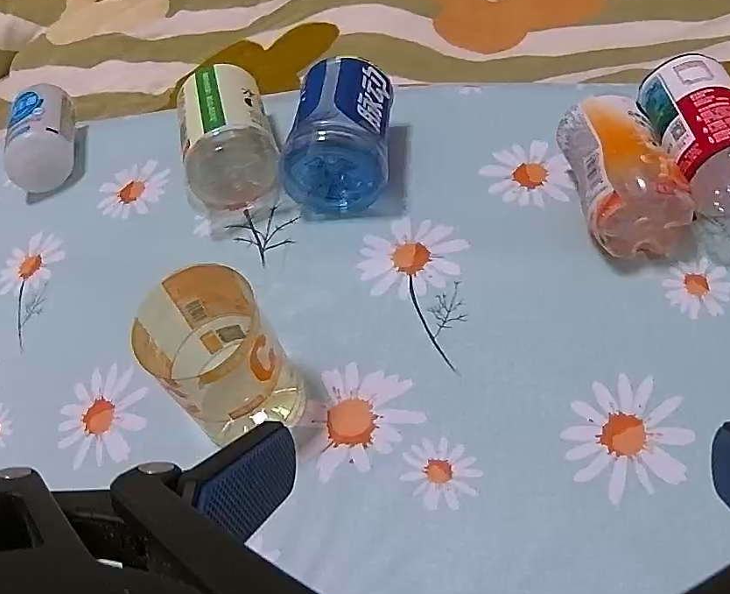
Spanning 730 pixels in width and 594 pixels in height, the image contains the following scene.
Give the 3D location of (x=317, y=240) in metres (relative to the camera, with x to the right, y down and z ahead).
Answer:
(-0.030, -0.034, 0.399)

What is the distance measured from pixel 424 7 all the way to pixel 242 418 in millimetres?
704

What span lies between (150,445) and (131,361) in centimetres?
5.9

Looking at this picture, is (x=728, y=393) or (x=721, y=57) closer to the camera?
(x=728, y=393)

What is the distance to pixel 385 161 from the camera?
0.380m

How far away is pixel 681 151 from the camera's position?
336 mm

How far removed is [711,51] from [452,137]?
1.331 feet

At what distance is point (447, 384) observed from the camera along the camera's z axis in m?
0.328

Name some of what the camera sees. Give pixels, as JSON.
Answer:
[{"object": "cup", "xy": [214, 353]}]

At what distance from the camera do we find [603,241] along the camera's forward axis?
0.335 m

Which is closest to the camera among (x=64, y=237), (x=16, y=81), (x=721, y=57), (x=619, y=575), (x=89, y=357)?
(x=619, y=575)

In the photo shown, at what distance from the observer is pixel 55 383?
0.379 metres

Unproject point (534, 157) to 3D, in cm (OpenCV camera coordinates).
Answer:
(10.9, -9.2, 40.8)

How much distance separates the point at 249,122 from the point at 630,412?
278 millimetres

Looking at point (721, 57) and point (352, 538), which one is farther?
point (721, 57)

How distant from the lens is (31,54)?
1008 millimetres

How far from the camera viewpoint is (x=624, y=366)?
0.311 m

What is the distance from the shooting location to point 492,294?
0.353m
